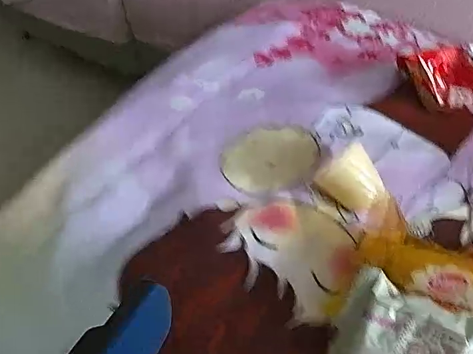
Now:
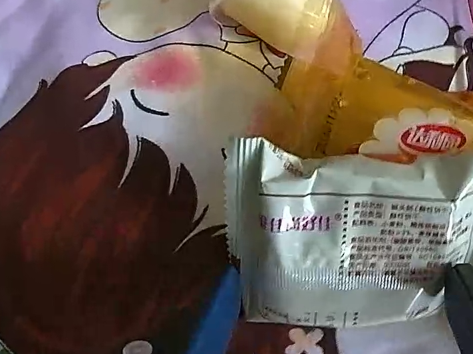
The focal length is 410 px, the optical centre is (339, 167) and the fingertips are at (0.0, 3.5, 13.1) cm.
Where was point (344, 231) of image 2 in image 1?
[404, 335]
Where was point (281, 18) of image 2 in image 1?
[355, 196]
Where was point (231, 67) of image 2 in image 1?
[318, 219]
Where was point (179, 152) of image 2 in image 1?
[285, 273]
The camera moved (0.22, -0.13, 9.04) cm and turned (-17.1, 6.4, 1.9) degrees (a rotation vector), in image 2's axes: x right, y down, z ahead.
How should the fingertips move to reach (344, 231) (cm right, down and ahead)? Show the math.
Match in image 1: (404, 335)
Lens distortion: too large to triangulate
Estimated depth ≈ 10.6 cm
Right of the camera = (x - centre x) · depth / focal length = (344 - 339) · 10.6 / 410 = 0.1 cm
Down from the camera = (y - centre y) · depth / focal length = (231 - 167) · 10.6 / 410 = 1.7 cm
Offset = (right, down, depth) - fingertips = (0.1, 1.7, 10.6) - (0.0, 3.5, 13.1) = (0.1, -1.8, -2.5) cm
Would the fingertips close on that exact spot? no
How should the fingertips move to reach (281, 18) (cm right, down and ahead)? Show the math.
Match in image 1: (355, 196)
Lens distortion: too large to triangulate
Estimated depth ≈ 14.7 cm
Right of the camera ≈ -2.2 cm
Down from the camera ≈ -5.7 cm
Offset = (right, down, depth) - fingertips = (-2.2, -5.7, 14.7) - (0.0, 3.5, 13.1) = (-2.2, -9.2, 1.6) cm
Would the fingertips close on that exact spot? no
